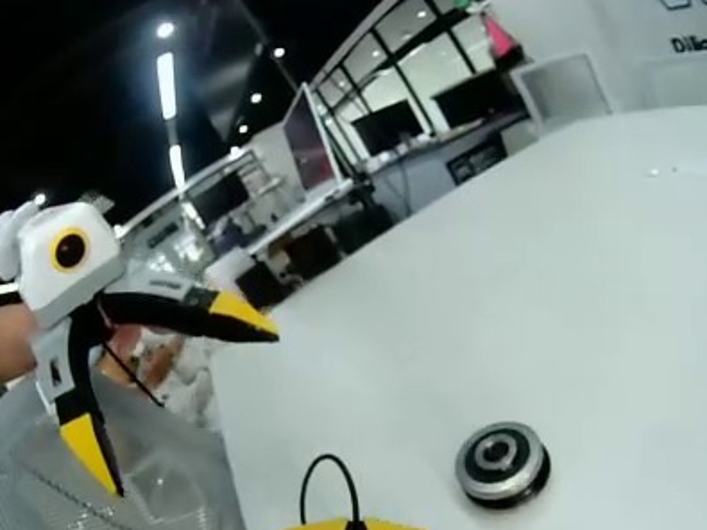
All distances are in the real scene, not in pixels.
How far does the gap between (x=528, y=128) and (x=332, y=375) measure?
6.624 feet

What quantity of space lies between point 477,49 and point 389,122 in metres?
1.17

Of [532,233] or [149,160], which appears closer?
[532,233]

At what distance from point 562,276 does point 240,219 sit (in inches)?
129.00

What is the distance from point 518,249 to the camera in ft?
1.23

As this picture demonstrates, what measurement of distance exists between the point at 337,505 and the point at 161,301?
0.17 metres

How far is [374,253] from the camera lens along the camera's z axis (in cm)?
62.5

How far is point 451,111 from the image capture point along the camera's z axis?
2.95 metres

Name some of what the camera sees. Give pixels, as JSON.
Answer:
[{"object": "ring", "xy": [321, 482]}]

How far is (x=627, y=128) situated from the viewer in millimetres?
666

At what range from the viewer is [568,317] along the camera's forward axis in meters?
0.23

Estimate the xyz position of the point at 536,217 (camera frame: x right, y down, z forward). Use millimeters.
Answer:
(225, -66, 433)

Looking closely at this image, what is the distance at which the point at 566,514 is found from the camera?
114 mm

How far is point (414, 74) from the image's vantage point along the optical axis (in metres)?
3.34

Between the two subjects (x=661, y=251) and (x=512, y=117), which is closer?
(x=661, y=251)

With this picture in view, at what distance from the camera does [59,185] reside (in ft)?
9.28

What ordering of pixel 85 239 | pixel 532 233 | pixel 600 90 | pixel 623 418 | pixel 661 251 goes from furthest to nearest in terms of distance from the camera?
pixel 600 90, pixel 532 233, pixel 661 251, pixel 85 239, pixel 623 418

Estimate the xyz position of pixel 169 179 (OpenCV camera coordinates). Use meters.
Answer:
(-2.072, -1.037, 3.896)
